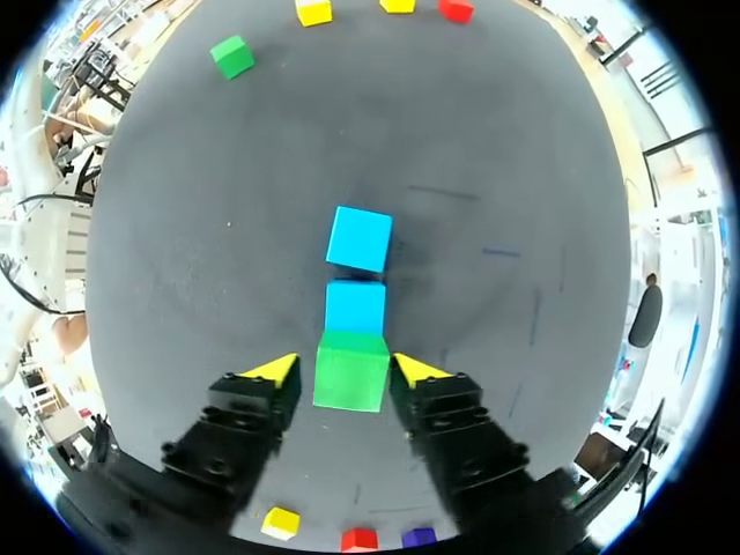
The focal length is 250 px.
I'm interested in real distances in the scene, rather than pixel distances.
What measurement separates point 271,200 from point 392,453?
0.710 ft

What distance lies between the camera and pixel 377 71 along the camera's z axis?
155 mm

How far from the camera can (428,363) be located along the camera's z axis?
0.16m

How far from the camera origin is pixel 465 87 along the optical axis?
0.16 metres

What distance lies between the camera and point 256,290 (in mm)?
155

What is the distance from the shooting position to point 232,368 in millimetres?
155

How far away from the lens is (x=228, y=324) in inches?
6.11

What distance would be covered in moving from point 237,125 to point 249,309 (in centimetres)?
14.4

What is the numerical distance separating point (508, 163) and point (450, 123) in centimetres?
5.7

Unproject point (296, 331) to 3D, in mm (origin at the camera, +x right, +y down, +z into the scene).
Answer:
(-37, 41, 155)

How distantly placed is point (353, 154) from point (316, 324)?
0.385 ft

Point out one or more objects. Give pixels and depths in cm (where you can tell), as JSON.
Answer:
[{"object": "purple cube", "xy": [419, 538]}, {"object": "green cube", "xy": [349, 370], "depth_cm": 9.6}]

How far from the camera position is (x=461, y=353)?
156 millimetres

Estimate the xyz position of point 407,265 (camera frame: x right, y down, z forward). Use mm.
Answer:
(35, -2, 156)

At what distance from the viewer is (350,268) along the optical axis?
0.509 feet
